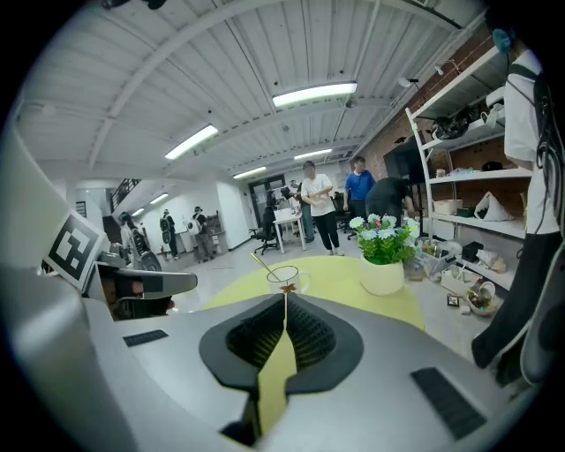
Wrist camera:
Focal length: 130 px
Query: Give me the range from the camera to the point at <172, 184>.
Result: 4.10 meters
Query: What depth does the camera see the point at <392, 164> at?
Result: 2.17 meters
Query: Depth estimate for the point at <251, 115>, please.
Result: 2.21 meters
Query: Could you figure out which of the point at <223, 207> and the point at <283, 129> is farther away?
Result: the point at <223, 207>
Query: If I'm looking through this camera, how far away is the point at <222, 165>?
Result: 4.14 meters
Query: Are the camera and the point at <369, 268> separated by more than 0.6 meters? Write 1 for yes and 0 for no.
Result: 0
